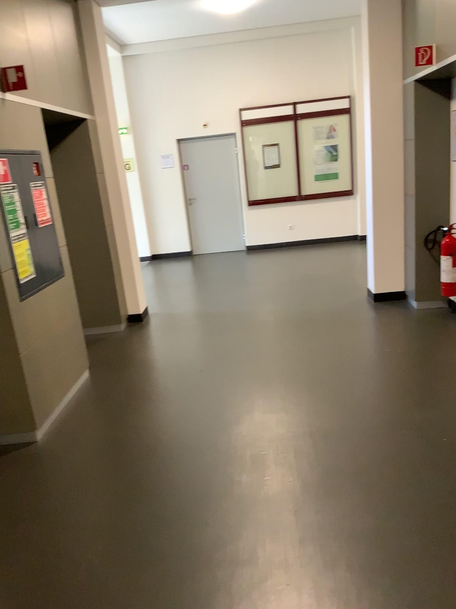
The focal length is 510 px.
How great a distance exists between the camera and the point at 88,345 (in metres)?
4.80

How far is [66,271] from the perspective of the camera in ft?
13.0

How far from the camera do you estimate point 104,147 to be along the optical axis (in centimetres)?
486

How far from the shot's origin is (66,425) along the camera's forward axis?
3.32 metres

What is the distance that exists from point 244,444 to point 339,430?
56 centimetres

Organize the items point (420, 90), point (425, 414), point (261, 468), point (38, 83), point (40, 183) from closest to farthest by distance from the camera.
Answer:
point (261, 468) < point (425, 414) < point (40, 183) < point (38, 83) < point (420, 90)

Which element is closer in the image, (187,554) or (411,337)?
(187,554)

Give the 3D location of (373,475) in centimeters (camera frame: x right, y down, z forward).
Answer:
(72, 88, 250)

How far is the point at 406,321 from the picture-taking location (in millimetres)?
4570

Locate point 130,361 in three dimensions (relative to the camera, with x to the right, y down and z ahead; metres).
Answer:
(-0.83, 0.55, 4.34)

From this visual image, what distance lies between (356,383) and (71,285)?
2.32 metres

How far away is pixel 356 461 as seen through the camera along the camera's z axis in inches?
104

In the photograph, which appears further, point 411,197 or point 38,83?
point 411,197

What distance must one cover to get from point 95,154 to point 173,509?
3.51m

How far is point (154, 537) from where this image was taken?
7.33 ft

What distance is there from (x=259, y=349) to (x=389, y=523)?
2.24m

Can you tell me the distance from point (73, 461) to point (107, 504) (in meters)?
0.50

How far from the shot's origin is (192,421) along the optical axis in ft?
10.5

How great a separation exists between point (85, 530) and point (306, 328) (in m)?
2.87

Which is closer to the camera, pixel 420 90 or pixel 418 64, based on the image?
pixel 418 64

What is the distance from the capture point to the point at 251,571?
2.01 m

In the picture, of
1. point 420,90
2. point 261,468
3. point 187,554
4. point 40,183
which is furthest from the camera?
point 420,90

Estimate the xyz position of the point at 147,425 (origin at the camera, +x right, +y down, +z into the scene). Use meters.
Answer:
(-0.51, 0.81, 3.21)
